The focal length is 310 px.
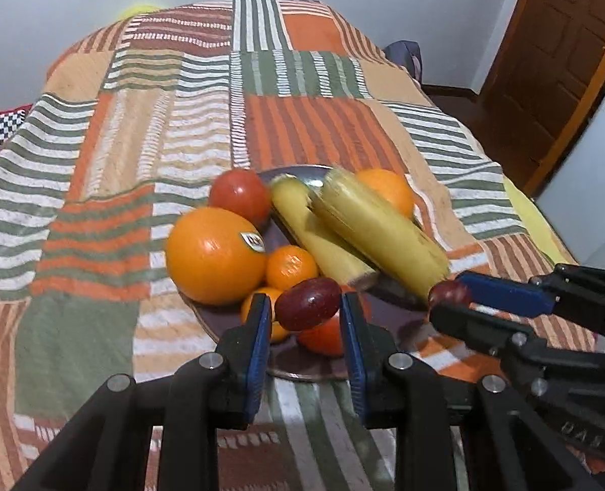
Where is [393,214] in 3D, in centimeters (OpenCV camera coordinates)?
(5.8, -1.9, 19.2)

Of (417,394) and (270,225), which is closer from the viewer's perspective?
(417,394)

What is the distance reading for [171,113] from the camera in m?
0.34

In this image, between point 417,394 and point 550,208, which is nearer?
point 417,394

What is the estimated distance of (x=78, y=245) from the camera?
0.739 feet

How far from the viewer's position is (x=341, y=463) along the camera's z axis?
5.80 inches

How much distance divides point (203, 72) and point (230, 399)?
46.7 cm

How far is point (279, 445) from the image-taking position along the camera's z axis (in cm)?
15.5

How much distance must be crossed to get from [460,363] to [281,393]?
0.433 feet

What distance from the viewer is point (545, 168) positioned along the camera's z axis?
985 millimetres

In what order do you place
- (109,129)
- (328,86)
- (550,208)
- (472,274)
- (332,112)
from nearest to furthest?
(472,274), (109,129), (332,112), (328,86), (550,208)

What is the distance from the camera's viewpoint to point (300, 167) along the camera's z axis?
28.8 centimetres

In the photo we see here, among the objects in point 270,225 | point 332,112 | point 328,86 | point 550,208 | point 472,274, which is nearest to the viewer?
point 472,274

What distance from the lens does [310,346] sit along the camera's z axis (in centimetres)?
18.0

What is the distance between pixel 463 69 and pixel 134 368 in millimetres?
2334

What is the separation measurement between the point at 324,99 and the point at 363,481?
44.0cm

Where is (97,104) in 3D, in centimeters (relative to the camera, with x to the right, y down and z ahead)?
(-28.2, -18.6, 32.4)

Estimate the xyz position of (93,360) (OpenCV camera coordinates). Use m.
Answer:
(-0.141, 0.081, 0.166)

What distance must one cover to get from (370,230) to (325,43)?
1.541 ft

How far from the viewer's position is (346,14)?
3.874 ft

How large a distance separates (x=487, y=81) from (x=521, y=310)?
2.28 m

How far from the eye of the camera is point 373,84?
18.25 inches

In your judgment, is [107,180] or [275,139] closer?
[107,180]
